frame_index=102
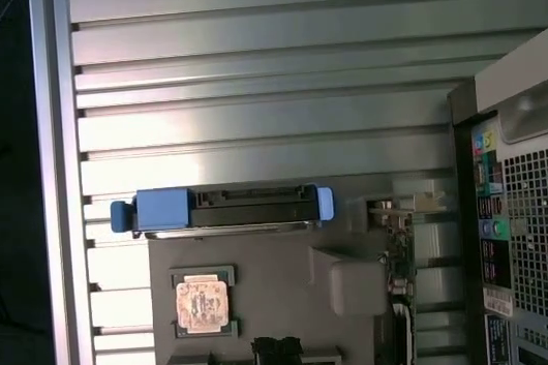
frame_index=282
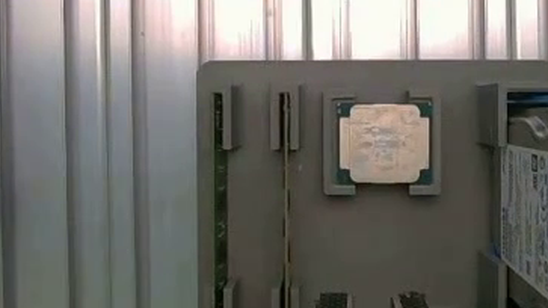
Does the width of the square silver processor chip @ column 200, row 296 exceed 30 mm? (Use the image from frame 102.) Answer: yep
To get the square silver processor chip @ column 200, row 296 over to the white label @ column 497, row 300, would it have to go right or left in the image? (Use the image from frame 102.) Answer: right
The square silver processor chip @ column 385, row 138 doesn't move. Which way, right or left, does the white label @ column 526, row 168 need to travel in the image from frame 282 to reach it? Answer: left
